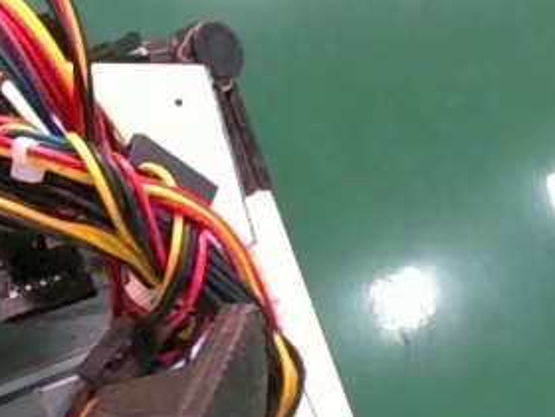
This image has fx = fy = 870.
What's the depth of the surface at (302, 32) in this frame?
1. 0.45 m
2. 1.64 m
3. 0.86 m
2.
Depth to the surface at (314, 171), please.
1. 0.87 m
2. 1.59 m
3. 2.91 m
2.
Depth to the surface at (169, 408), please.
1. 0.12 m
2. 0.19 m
1.
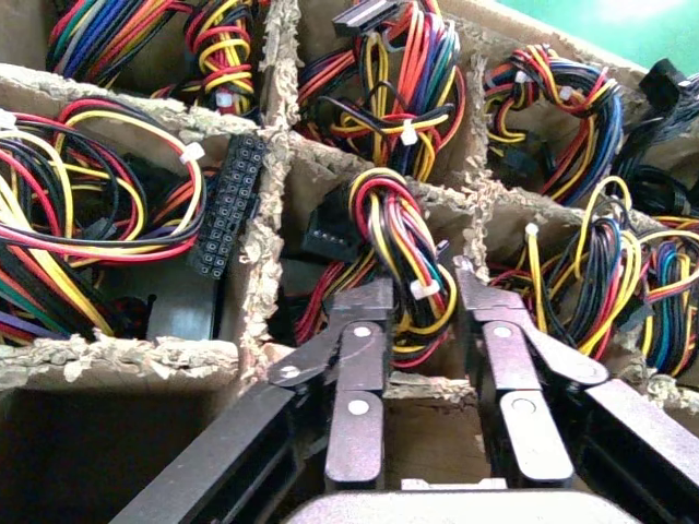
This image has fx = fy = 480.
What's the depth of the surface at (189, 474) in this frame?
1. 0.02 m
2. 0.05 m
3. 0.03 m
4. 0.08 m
4.
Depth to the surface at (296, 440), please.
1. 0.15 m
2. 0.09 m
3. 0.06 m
2.
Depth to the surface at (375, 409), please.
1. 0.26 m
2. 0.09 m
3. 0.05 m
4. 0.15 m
2.
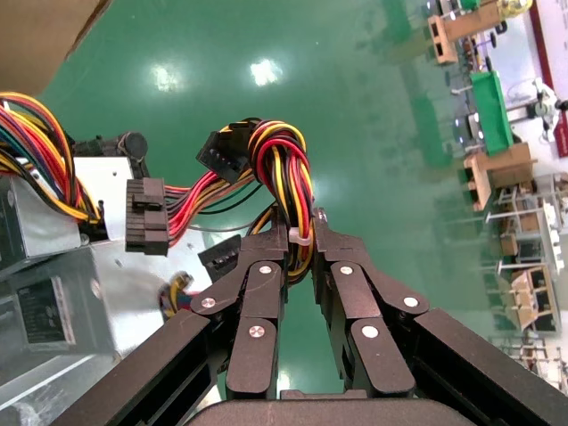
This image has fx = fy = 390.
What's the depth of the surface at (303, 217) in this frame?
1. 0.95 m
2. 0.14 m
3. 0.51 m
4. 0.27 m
2.
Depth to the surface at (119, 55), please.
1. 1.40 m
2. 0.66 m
1.
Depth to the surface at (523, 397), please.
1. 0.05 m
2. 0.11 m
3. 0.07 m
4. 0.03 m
3.
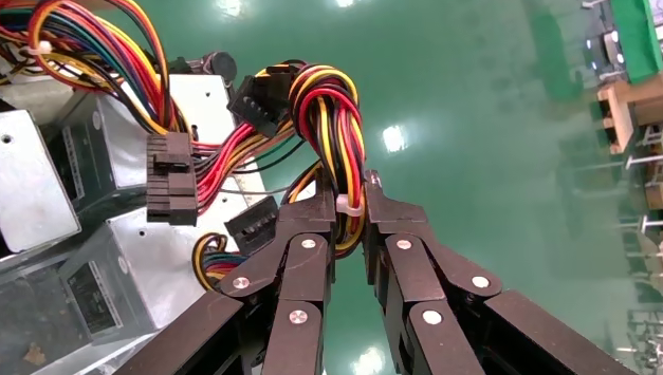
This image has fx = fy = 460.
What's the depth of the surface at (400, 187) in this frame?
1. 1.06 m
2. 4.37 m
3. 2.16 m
3.
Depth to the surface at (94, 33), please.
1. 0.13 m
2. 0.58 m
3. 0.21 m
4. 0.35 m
3.
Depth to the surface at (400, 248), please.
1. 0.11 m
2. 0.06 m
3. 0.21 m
1.
